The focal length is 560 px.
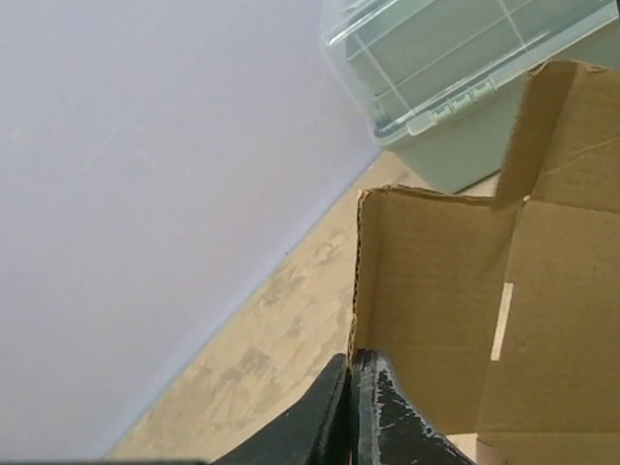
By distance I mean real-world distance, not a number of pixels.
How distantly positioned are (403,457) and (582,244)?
0.421ft

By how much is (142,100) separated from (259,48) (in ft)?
0.468

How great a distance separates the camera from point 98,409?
745mm

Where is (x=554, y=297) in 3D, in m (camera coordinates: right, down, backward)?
(0.083, 0.022, -0.180)

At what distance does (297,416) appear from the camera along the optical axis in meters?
0.100

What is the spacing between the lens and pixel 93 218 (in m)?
0.667

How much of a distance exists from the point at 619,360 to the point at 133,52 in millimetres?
579

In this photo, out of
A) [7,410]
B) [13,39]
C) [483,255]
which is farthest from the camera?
[7,410]

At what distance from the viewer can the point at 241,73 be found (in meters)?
0.671

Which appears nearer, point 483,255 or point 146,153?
point 483,255

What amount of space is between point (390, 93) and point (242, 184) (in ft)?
0.898

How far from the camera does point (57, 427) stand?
0.734 meters

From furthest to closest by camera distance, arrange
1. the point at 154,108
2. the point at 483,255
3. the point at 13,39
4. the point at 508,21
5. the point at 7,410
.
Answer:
the point at 7,410
the point at 154,108
the point at 13,39
the point at 508,21
the point at 483,255

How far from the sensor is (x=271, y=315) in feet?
2.205

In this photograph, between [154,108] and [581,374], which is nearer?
[581,374]

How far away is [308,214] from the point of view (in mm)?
752

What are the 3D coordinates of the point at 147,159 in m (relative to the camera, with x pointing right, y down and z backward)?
(-0.178, -0.081, -0.666)

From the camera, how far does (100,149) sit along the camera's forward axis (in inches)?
25.49

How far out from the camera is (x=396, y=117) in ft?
1.673

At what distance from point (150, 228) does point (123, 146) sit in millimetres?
99

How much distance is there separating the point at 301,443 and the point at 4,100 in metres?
0.617

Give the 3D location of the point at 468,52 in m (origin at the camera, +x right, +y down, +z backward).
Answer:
(0.132, -0.150, -0.460)

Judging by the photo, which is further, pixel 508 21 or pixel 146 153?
pixel 146 153
